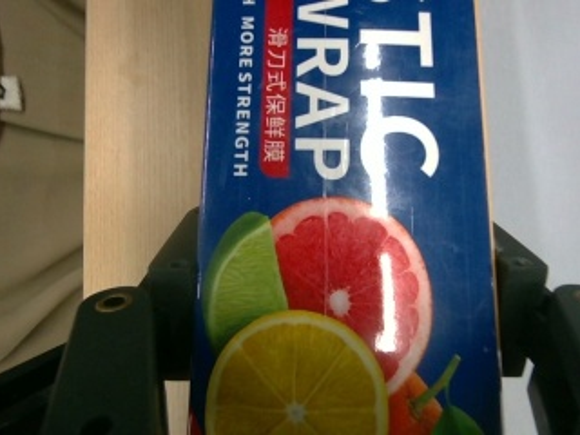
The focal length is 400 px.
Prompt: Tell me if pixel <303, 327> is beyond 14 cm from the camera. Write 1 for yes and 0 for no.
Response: 0

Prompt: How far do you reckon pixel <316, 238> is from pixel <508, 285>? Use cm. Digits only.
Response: 3.8

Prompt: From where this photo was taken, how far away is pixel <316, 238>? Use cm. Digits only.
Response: 6.4

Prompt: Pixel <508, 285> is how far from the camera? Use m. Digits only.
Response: 0.072

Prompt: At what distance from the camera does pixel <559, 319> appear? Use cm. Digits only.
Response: 6.4

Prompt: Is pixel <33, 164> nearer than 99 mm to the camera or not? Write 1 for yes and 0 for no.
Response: 0

